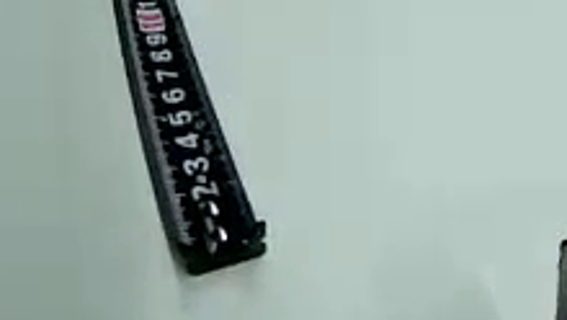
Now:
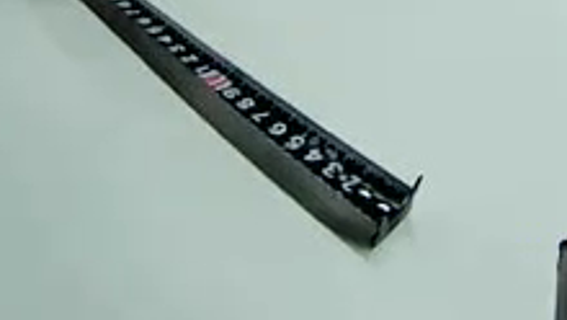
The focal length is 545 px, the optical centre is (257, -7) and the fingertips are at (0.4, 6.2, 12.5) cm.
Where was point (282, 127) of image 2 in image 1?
[179, 95]
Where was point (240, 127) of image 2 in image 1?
[139, 83]
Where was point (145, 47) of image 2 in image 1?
out of view
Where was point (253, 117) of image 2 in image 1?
[157, 75]
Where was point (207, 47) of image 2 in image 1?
out of view
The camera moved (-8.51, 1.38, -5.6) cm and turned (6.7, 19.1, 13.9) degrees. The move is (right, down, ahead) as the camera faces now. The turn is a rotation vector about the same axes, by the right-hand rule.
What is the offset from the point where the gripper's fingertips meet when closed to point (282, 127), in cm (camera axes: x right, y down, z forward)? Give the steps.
Match in image 1: (179, 95)
Lens distortion: small
Corrected for the turn = (179, 95) rotated by (-6.7, -19.1, -13.9) degrees = (13, 220)
Disparity in x = 13 - 282 = -269 px
Pixels from centre = 13 - 257 = -244 px
Depth = (focal length * move right - pixels from centre * move ahead) / disparity = (545 * (-8.51) - (-244) * (-5.6)) / (-269) = (-4637.95 - 1366.4) / (-269) = -6004.35 / (-269) = 22.3 cm
Right of the camera = (x - centre x) * depth / focal length = (282 - 257) * 22.3 / 545 = 1.0 cm
Down from the camera = (y - centre y) * depth / focal length = (127 - (-7)) * 22.3 / 545 = 5.5 cm
From the fingertips = (right, down, depth) - fingertips = (1.0, 5.5, 22.3) - (0.4, 6.2, 12.5) = (0.6, -0.7, 9.8) cm
Between the fingers? no
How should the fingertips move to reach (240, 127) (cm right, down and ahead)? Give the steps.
Match in image 1: (139, 83)
Lens distortion: small
Corrected for the turn = (139, 83) rotated by (-6.7, -19.1, -13.9) degrees = (-40, 222)
Disparity in x = -40 - 240 = -280 px
Pixels from centre = -40 - 257 = -297 px
Depth = (focal length * move right - pixels from centre * move ahead) / disparity = (545 * (-8.51) - (-297) * (-5.6)) / (-280) = (-4637.95 - 1663.2) / (-280) = -6301.15 / (-280) = 22.5 cm
Right of the camera: about -0.7 cm
Down from the camera: about 5.7 cm
From the fingertips = (right, down, depth) - fingertips = (-0.7, 5.7, 22.5) - (0.4, 6.2, 12.5) = (-1.1, -0.5, 10.0) cm
Between the fingers? no
